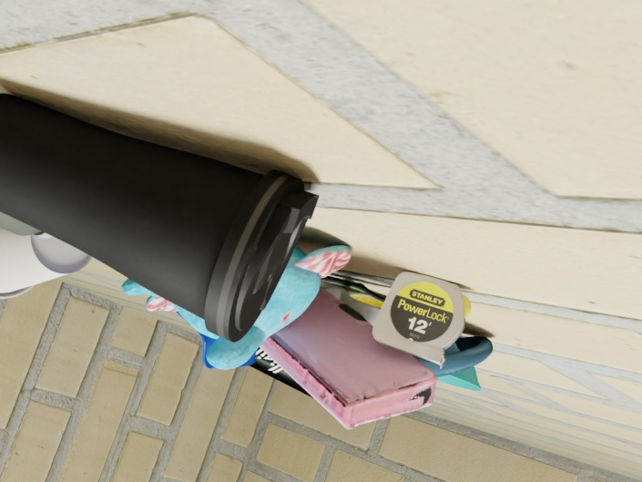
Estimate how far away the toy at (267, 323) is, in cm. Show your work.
Opposite edges: (122, 292), (350, 248)
Actual size ≈ 18.0 cm
Apparent size = √((350 - 122)² + (292 - 248)²) = 232 px
Focal length ≈ 840 px
Distance = focal length · actual size / apparent size = 840 · 18.0 / 232 = 65.2 cm
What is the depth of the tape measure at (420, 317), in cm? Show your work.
Opposite edges: (383, 302), (463, 332)
Actual size ≈ 6.7 cm
Apparent size = √((463 - 383)² + (332 - 302)²) = 85 px
Distance = focal length · actual size / apparent size = 840 · 6.7 / 85 = 66.2 cm
